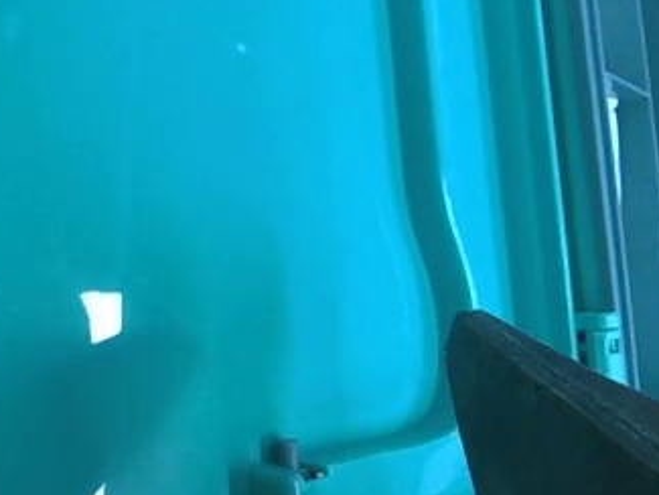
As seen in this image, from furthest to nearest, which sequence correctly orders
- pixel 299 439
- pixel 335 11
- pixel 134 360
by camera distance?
pixel 335 11 → pixel 299 439 → pixel 134 360

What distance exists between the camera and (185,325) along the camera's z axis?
0.541ft

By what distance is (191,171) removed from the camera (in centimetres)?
17.0

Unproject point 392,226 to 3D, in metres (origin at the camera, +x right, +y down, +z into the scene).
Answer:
(0.014, -0.005, 0.211)

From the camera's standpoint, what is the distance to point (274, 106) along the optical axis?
18.7 cm

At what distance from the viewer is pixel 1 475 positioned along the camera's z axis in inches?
5.21

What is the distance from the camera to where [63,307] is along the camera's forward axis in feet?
0.48

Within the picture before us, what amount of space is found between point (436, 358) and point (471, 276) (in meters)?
0.02

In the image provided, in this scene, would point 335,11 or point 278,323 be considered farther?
point 335,11

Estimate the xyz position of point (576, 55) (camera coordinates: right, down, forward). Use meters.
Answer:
(0.061, -0.048, 0.229)

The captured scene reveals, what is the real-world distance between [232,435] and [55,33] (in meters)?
0.08

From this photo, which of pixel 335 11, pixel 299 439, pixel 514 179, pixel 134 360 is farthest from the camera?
pixel 514 179

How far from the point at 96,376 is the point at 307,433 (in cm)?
5.3

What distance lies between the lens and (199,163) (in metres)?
0.17

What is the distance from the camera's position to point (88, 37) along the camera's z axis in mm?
154

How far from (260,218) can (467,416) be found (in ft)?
0.20

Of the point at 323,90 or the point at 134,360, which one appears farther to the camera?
the point at 323,90

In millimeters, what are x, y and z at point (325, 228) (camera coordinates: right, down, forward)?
(-2, -4, 195)

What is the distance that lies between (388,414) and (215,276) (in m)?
0.06

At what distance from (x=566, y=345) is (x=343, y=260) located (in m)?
0.06

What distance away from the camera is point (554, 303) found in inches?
8.86

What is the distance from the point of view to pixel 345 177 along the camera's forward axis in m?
0.20
